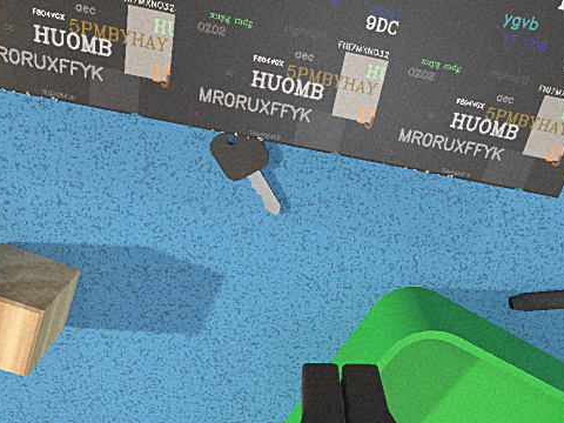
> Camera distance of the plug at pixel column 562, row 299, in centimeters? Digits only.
21.1
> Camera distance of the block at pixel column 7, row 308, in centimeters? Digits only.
18.8
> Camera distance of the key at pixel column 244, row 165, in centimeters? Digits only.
19.7
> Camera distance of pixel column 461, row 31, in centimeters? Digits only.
10.7
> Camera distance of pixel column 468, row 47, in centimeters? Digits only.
10.8
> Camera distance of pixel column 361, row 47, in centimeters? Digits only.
10.9
